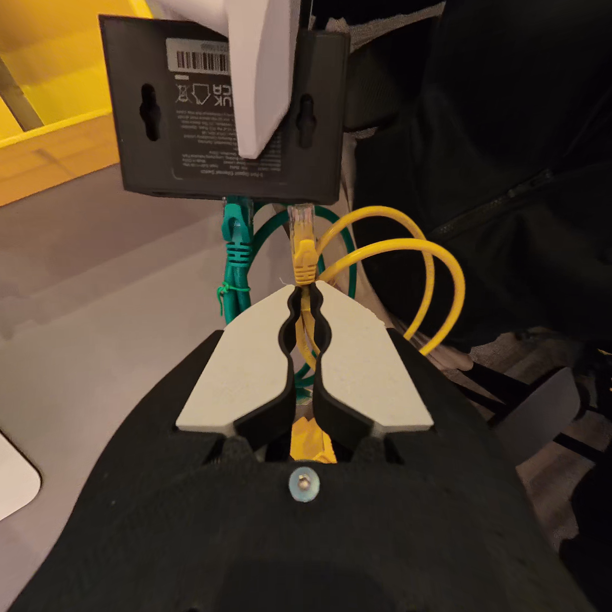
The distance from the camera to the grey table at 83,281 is 30.3 cm.
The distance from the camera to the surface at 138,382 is 32.8 cm.
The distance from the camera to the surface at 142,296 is 32.1 cm.
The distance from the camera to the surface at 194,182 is 9.7 cm.
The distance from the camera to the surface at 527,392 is 41.6 cm.
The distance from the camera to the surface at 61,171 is 26.6 cm.
